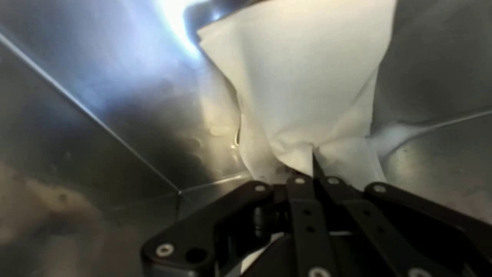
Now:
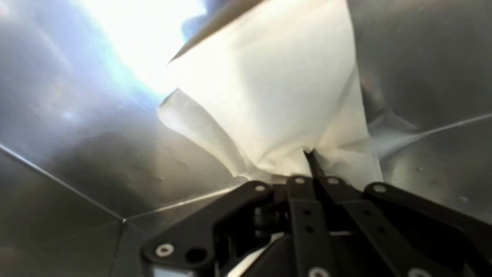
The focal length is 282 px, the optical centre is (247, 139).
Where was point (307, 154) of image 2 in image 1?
moved
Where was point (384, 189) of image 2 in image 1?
on the gripper
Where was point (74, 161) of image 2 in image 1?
[150, 121]
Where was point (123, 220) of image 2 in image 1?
[179, 192]
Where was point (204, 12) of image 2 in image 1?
out of view
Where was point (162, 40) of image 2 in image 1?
out of view
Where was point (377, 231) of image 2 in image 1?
on the gripper
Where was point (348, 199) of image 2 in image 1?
on the gripper
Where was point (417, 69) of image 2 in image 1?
out of view
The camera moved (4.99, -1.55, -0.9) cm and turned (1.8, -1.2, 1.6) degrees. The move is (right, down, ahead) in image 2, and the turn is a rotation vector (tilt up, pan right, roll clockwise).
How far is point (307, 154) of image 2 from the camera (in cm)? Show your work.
Match in image 1: it moved, so can't triangulate
Depth ~ 15.8 cm
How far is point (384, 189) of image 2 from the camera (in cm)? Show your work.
Match in image 1: it moves with the camera, so can't triangulate
Depth ~ 11.9 cm
